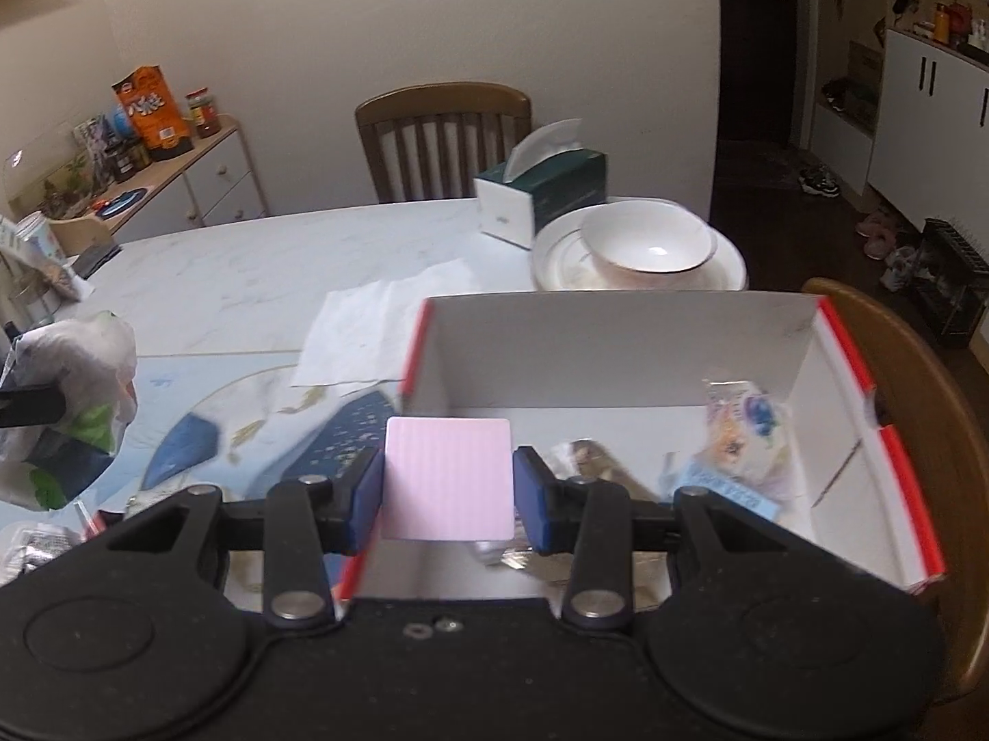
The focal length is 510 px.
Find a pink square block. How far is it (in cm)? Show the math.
Pixel: (447, 469)
Opposite edges: (447, 540), (450, 418)
Span in pixels = √((450 - 447)² + (540 - 418)²) = 122 px
True span ≈ 3.7 cm
Distance = focal length · true span / span in pixels = 510 · 3.7 / 122 = 15.5 cm
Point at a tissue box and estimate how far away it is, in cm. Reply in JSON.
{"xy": [569, 182], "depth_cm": 54.7}
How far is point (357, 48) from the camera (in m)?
1.12
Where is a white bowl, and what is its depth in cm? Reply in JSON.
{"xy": [633, 234], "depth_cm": 43.1}
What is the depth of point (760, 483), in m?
0.27
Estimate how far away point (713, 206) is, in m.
2.04
